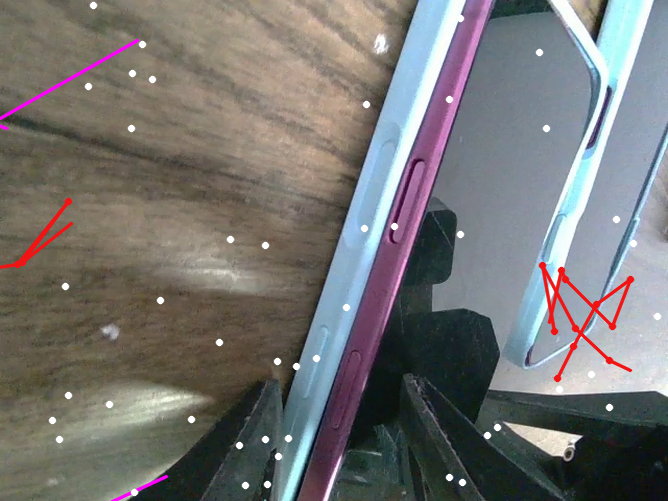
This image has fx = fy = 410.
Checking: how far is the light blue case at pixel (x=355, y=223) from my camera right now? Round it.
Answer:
0.09 meters
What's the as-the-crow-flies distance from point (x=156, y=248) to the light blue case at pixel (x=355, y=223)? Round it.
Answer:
0.04 meters
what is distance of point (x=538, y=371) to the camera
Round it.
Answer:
0.21 meters
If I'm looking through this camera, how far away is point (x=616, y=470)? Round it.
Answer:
0.16 meters
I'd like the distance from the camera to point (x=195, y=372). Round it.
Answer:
0.08 meters
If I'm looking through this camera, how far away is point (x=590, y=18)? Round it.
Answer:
0.12 meters
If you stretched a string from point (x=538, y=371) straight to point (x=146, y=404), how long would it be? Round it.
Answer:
0.20 meters
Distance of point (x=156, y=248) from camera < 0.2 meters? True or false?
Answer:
true
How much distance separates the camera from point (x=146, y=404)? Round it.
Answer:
0.08 meters
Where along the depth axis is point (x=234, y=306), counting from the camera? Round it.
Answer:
0.08 meters
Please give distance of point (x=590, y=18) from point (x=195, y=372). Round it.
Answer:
0.15 meters
